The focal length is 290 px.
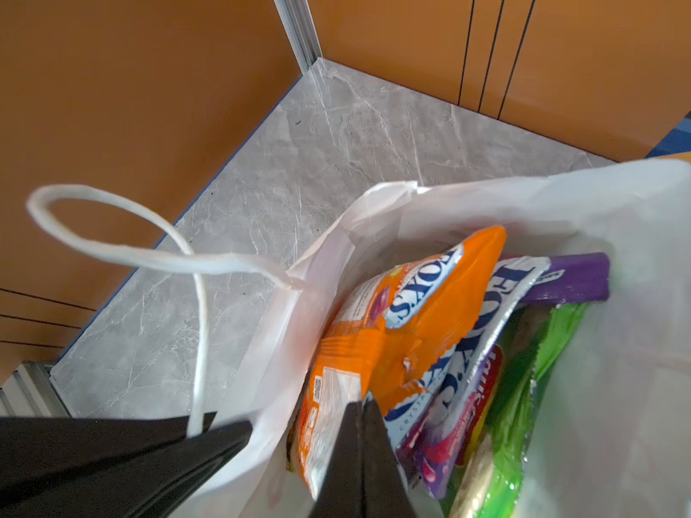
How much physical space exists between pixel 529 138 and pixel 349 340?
463 mm

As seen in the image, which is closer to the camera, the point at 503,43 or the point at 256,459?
the point at 256,459

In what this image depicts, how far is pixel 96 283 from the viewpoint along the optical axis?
0.517 metres

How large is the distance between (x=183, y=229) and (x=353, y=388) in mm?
510

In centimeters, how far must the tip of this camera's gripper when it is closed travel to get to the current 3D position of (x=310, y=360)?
5.7

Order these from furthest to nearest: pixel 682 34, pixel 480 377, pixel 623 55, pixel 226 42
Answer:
pixel 226 42
pixel 623 55
pixel 682 34
pixel 480 377

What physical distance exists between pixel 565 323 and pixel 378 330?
95 mm

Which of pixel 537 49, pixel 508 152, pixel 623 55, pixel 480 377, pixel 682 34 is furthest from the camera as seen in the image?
pixel 508 152

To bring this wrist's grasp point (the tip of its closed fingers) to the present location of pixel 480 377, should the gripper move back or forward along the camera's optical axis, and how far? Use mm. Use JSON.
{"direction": "forward", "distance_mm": 33}

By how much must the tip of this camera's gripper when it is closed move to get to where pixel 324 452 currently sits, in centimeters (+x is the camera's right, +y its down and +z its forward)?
(-1.2, 2.5, 2.4)

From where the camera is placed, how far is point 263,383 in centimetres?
12.6

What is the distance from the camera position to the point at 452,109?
47.9 centimetres

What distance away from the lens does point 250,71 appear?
549mm

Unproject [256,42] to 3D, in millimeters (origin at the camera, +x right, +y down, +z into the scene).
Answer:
(-161, -372, 533)

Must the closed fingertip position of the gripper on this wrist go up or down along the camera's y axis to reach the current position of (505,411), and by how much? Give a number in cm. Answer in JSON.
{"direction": "down", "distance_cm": 2.0}

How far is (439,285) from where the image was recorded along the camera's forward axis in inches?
4.29

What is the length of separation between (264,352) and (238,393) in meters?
0.018

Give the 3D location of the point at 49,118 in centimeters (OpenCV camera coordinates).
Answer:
(-37.2, -16.6, 38.3)

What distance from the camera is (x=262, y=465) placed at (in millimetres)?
149

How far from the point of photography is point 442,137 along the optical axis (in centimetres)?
46.4

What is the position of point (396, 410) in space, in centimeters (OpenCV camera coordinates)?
(2.0, 5.4, 11.3)

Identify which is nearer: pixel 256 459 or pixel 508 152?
pixel 256 459

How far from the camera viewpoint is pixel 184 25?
439 mm

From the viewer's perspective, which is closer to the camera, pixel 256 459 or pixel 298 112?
pixel 256 459

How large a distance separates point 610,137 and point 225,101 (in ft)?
2.042

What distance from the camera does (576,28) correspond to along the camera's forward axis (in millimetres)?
317

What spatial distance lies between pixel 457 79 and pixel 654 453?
1.674 feet
